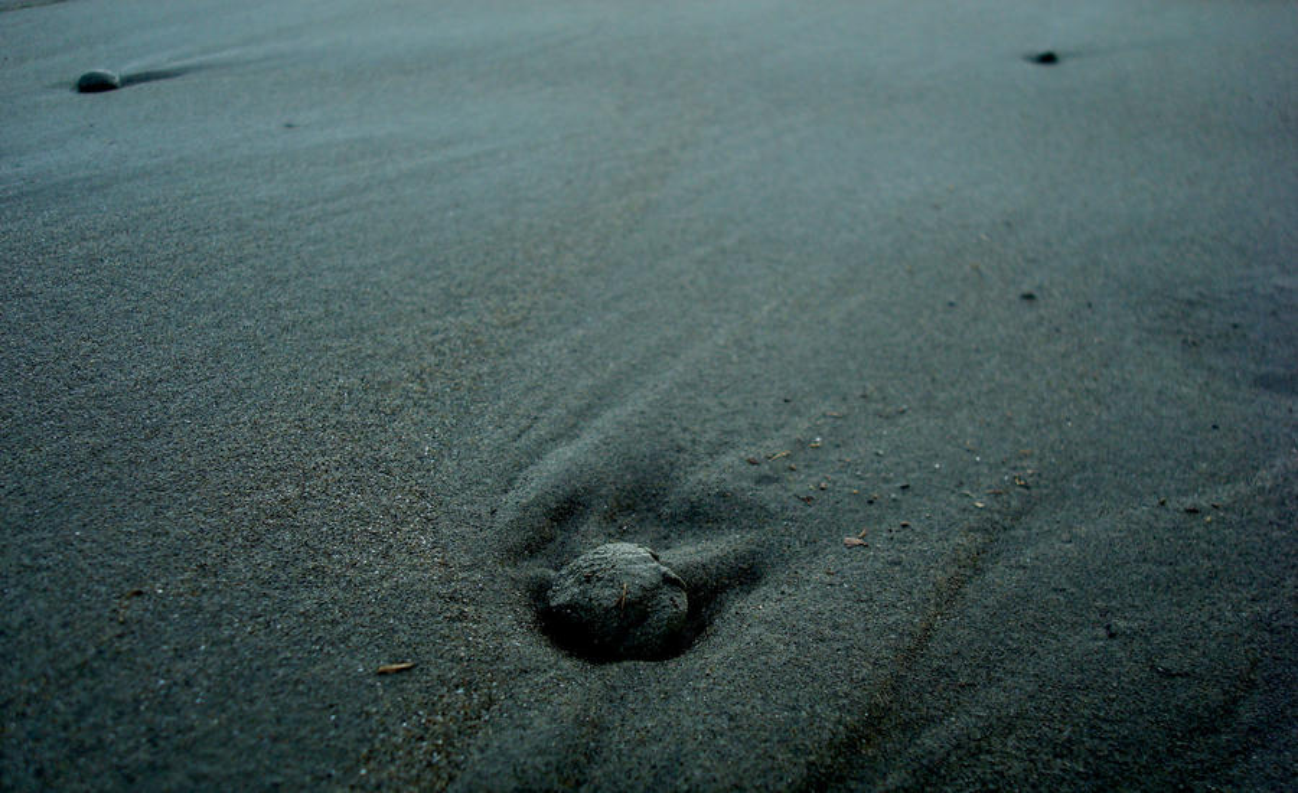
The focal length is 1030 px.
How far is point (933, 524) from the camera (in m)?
0.381
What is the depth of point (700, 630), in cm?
33.6
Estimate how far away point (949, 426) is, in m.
0.429
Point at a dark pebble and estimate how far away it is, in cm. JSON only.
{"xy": [617, 604], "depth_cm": 32.5}
